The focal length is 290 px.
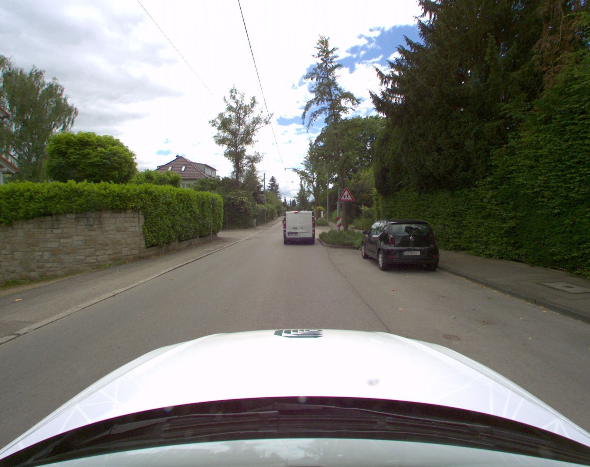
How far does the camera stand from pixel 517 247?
8.26m

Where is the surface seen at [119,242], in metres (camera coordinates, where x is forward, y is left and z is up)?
(10.54, 6.28, -0.31)

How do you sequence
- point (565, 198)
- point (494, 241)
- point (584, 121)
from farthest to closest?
point (494, 241) → point (565, 198) → point (584, 121)

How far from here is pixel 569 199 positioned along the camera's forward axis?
6337 mm

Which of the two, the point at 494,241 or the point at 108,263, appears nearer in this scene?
the point at 494,241

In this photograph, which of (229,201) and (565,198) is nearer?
(565,198)

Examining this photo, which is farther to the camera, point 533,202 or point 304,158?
point 304,158

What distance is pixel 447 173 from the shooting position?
1032 cm

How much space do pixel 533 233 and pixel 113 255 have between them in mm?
12796

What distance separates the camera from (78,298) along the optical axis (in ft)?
19.7

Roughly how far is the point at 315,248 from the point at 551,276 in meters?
9.32

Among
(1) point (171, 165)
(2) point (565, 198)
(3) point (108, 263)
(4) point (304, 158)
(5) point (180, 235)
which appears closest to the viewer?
(2) point (565, 198)

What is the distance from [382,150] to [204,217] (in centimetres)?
1160

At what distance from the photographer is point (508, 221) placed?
8271 mm

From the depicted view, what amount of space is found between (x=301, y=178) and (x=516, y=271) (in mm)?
35925

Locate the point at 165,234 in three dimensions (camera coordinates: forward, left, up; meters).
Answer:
(12.88, 5.69, -0.02)

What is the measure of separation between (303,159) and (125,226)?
34539 millimetres

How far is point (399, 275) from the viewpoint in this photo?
302 inches

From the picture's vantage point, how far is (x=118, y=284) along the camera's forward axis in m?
7.32

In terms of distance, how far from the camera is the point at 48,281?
8.46 metres

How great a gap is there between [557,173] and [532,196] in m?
0.96

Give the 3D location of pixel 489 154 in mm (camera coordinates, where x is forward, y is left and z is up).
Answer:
(8877, -5921, 2391)

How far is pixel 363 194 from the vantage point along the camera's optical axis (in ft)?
124
